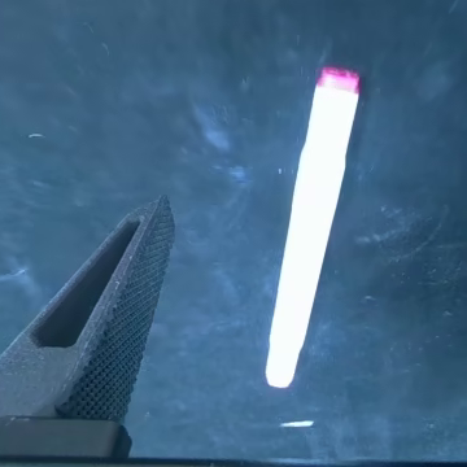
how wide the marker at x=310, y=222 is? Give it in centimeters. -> 1.7 cm
